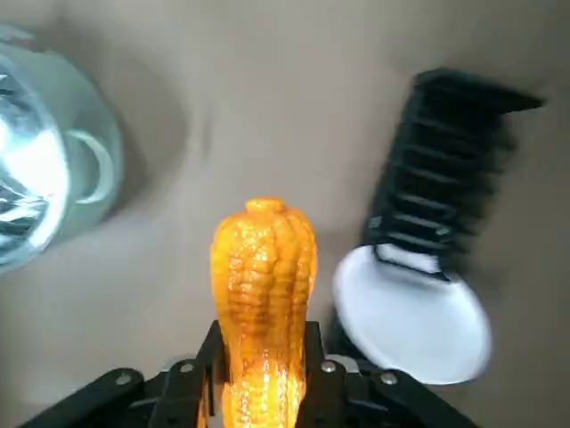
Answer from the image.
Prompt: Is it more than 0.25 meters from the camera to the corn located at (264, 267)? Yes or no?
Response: no

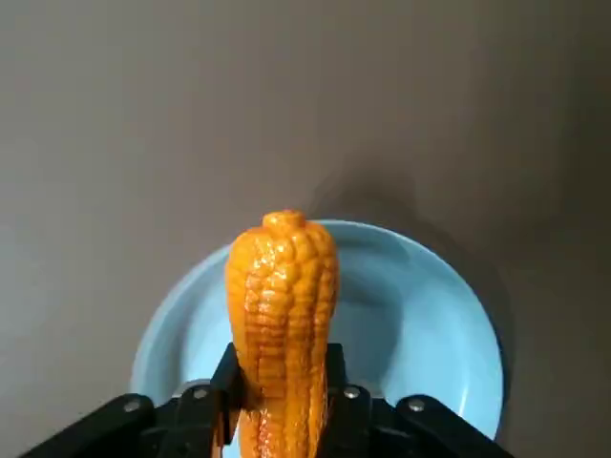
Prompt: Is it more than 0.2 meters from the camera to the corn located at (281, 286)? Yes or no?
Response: no

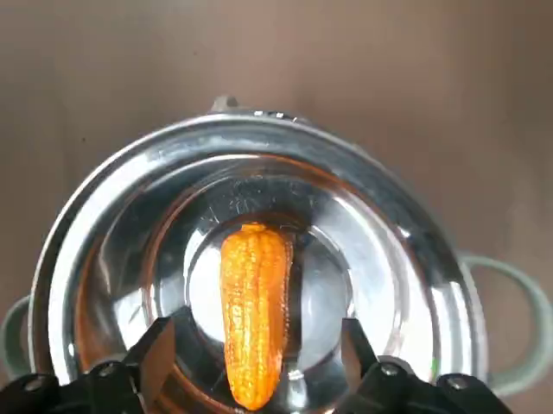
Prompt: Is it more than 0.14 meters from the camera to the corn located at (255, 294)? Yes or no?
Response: yes

